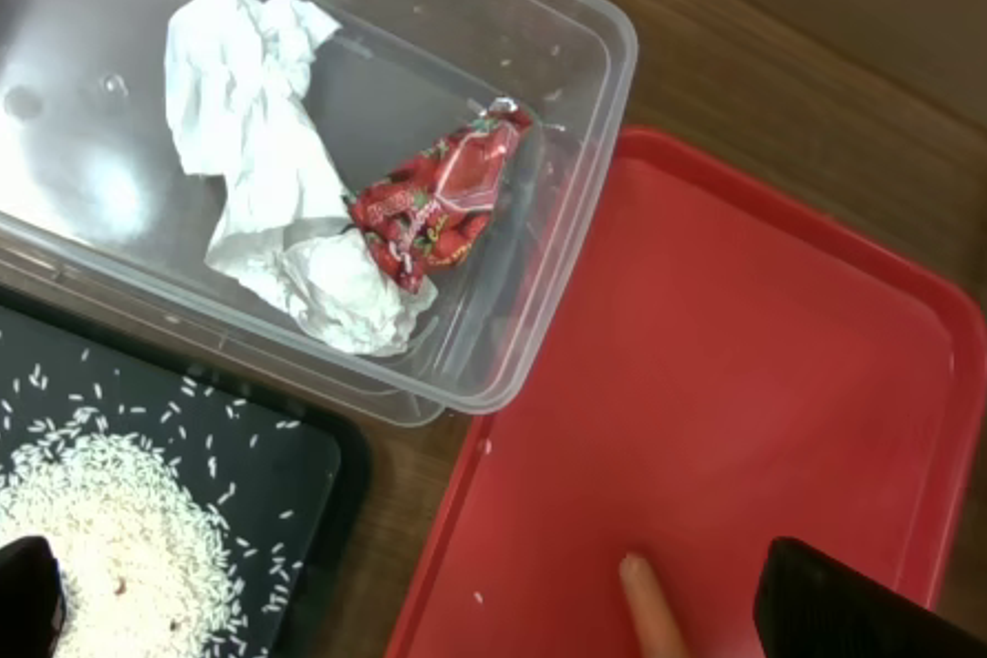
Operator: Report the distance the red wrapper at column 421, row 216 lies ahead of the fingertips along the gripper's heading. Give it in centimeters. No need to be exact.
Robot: approximately 27 centimeters
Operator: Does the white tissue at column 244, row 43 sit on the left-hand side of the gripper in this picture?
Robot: yes
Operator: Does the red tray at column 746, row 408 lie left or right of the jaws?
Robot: right
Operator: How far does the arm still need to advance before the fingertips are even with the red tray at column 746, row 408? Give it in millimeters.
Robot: approximately 280 millimeters
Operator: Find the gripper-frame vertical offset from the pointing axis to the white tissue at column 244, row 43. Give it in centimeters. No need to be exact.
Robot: 4 centimeters up
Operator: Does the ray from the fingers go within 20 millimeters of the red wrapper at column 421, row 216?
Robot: no
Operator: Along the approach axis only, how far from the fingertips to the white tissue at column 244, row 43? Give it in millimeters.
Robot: approximately 286 millimeters
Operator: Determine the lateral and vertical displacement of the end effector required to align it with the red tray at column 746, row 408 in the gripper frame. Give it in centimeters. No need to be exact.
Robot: 19 centimeters right and 16 centimeters down
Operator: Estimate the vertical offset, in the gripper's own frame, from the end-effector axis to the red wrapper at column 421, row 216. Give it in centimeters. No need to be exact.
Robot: 4 centimeters down
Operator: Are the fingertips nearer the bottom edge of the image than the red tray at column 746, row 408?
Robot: yes
